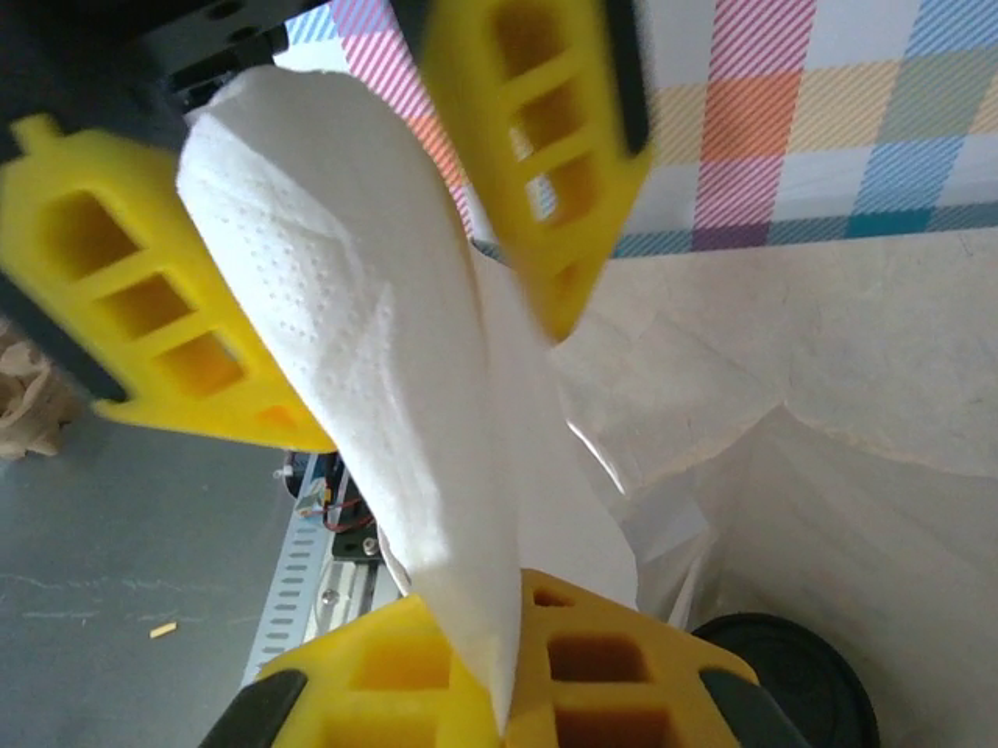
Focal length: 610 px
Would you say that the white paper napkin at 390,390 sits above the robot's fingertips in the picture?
yes
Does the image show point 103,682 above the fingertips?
no
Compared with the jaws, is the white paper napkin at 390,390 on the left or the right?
left
